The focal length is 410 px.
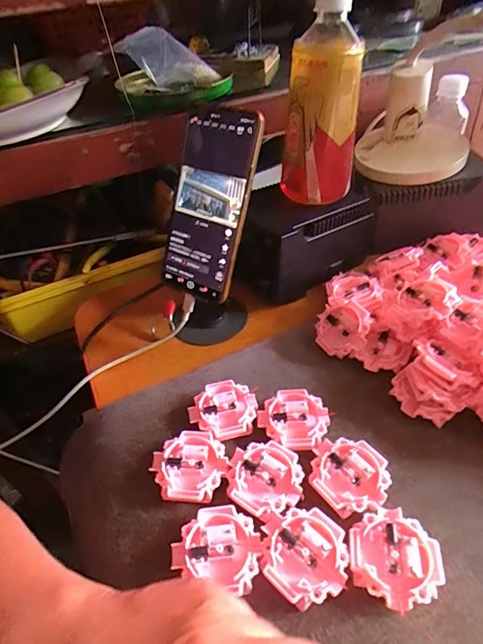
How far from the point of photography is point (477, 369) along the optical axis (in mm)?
324

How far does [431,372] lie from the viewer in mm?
321

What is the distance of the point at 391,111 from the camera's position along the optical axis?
500 mm

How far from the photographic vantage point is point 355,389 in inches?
14.39

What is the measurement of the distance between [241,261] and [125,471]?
0.819 feet

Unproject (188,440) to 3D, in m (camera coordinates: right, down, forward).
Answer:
(-0.041, 0.091, 0.314)

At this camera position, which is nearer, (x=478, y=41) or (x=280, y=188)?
(x=280, y=188)

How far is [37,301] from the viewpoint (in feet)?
1.605

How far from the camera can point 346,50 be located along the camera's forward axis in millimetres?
366

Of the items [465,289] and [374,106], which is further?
[374,106]

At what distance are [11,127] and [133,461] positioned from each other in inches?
11.82

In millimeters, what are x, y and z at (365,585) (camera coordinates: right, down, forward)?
(74, 156, 241)

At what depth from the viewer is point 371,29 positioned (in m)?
0.656

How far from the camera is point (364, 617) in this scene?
0.776ft

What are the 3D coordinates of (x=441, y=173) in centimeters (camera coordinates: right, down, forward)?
(23.5, -17.5, 47.9)

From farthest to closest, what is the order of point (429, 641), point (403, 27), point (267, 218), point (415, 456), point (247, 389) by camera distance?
point (403, 27) → point (267, 218) → point (247, 389) → point (415, 456) → point (429, 641)

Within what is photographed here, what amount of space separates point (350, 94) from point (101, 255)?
0.362 metres

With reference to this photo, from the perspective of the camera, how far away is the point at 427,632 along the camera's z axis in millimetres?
231

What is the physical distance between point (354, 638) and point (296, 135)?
1.354 ft

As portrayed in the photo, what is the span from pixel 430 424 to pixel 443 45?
0.535 meters

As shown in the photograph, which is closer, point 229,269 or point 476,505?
point 476,505

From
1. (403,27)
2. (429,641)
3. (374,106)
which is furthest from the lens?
(403,27)

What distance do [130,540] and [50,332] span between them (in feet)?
1.101
